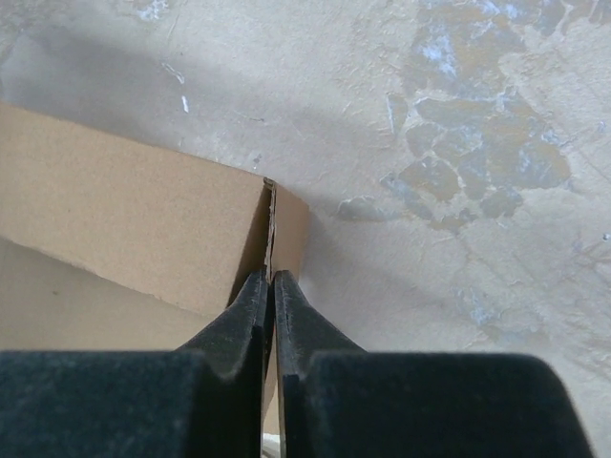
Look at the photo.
Check: the surface at x=466, y=282 nearer than 0.3 m to camera? (Y/N)
=> Y
Check: the surface at x=524, y=108 nearer than 0.4 m to camera? (Y/N)
=> Y
Check: the surface at x=366, y=128 nearer than 0.37 m to camera? (Y/N)
=> Y
Check: the surface at x=581, y=211 nearer than 0.09 m to camera? (Y/N)
=> N
